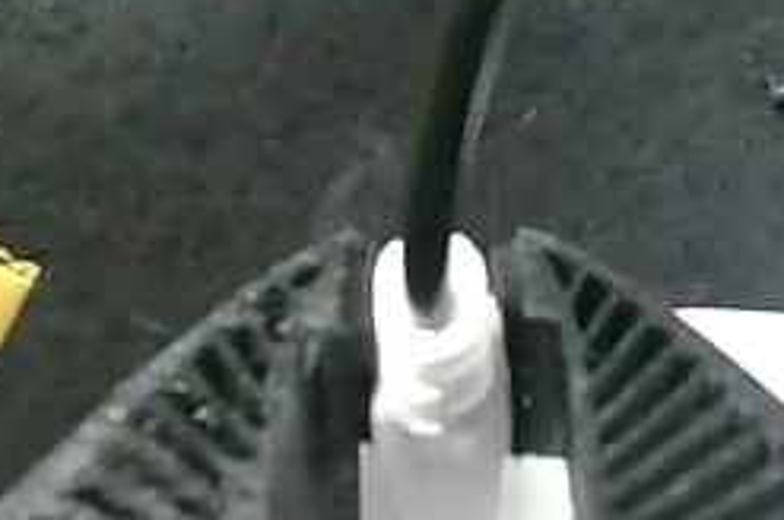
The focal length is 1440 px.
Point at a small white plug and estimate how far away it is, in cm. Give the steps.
Pixel: (430, 464)
Edge pixels: (371, 408), (508, 403)
Span in the image = sqrt((508 - 371)^2 + (408 - 403)^2) = 137 px
Real span: about 1.2 cm
Distance = focal length * real span / span in the image = 1440 * 1.2 / 137 = 12.6 cm
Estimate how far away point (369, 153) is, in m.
0.178
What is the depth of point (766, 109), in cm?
17.4
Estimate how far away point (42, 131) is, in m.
0.184
